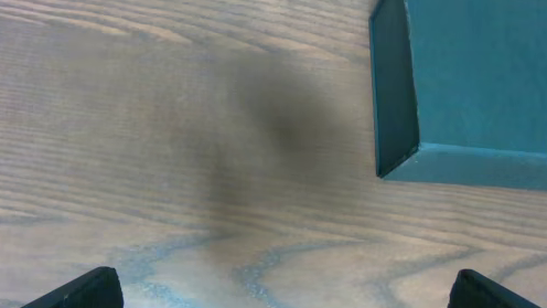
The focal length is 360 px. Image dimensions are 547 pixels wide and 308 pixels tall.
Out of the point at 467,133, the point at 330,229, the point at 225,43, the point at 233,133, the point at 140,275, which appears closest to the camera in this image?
the point at 467,133

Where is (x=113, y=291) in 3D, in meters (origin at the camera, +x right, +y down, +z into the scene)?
(-0.045, 0.038, 0.099)

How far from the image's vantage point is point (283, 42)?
1.200 feet

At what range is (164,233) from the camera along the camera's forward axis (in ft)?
0.959

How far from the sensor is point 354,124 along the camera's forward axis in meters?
0.343

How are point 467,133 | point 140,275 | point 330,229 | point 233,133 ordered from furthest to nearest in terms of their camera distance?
point 233,133 > point 330,229 > point 140,275 > point 467,133

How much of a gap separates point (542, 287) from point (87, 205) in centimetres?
39.8

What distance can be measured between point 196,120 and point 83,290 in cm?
25.2

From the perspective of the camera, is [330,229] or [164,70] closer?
[330,229]

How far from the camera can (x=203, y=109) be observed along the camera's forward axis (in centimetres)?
33.2

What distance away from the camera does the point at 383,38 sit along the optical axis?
34.2 centimetres

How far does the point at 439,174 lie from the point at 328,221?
0.345 ft

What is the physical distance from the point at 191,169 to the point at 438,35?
23.1 centimetres

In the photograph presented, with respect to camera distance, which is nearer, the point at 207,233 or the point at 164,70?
the point at 207,233

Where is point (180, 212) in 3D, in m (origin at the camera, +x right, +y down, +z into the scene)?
(-0.077, 0.049, 0.299)

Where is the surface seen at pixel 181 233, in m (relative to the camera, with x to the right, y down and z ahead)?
(-0.075, 0.065, 0.294)

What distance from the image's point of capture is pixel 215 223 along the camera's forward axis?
0.299m

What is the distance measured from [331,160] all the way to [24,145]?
26.4 centimetres

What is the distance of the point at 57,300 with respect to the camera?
0.250 feet

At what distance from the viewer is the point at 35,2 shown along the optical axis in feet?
1.153

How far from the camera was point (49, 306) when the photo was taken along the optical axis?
0.241 feet

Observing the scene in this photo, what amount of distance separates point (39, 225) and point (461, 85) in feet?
1.135
